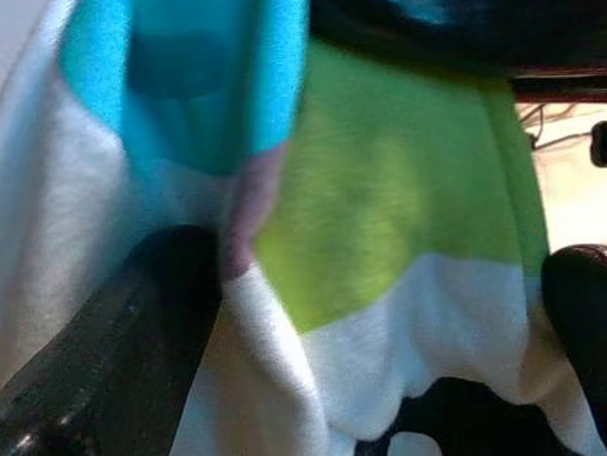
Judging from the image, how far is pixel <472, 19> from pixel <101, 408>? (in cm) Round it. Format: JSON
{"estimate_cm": 7}
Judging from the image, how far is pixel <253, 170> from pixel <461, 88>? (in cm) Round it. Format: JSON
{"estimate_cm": 4}
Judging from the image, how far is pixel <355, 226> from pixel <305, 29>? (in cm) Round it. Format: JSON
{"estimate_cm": 3}
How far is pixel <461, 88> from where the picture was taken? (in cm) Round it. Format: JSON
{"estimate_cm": 9}
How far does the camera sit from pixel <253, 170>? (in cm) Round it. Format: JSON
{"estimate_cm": 8}
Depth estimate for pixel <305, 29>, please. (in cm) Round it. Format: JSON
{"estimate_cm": 8}
